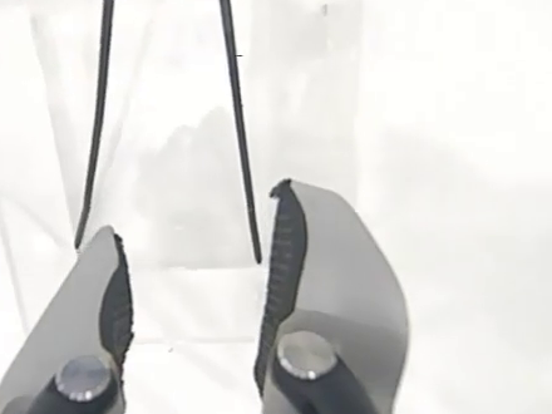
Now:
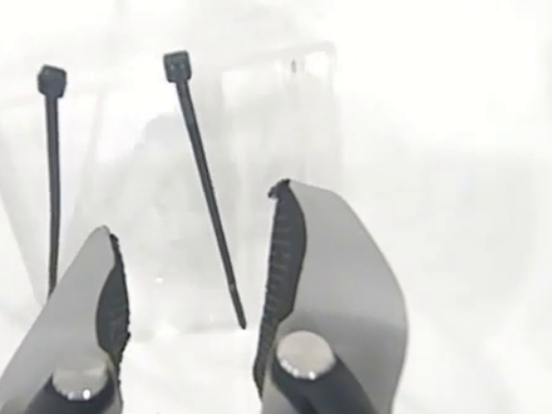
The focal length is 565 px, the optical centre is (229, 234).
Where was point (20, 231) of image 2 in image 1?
[64, 149]
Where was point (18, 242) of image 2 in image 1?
[60, 160]
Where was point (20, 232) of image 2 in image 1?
[63, 150]
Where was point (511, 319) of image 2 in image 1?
[517, 274]
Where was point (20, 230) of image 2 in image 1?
[64, 148]
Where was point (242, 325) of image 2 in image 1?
[259, 259]
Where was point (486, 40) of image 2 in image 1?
out of view
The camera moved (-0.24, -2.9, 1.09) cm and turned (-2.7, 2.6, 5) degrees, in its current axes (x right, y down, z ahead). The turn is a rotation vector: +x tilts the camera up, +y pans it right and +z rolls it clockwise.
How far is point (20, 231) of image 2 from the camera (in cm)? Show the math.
Same point in image 1: (64, 149)
Lens distortion: small
With the camera's turn undone = (64, 149) rotated by (2.7, -2.6, -5) degrees = (26, 136)
Disparity in y = 136 - 231 = -95 px
Pixels from centre = 136 - 234 = -98 px
Depth = (focal length × move down - pixels from centre × move ahead) / disparity = (565 × (-2.9) - (-98) × 1.09) / (-95) = (-1638.5 - (-106.82)) / (-95) = -1531.68 / (-95) = 16.1 cm
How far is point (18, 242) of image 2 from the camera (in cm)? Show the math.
Same point in image 1: (60, 160)
Lens distortion: small
With the camera's turn undone = (60, 160) rotated by (2.7, -2.6, -5) degrees = (23, 148)
Disparity in y = 148 - 242 = -94 px
Pixels from centre = 148 - 234 = -86 px
Depth = (focal length × move down - pixels from centre × move ahead) / disparity = (565 × (-2.9) - (-86) × 1.09) / (-94) = (-1638.5 - (-93.74)) / (-94) = -1544.76 / (-94) = 16.4 cm
